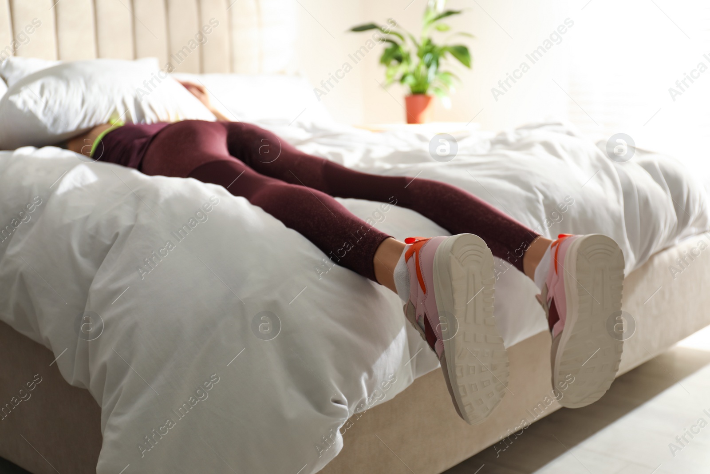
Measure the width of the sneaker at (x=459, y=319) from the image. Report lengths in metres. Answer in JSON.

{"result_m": 0.12}

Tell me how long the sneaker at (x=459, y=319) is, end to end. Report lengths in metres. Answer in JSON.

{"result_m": 0.28}

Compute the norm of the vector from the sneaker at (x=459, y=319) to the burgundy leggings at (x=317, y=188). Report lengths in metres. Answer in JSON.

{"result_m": 0.55}

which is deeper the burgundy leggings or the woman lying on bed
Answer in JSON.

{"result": "burgundy leggings"}

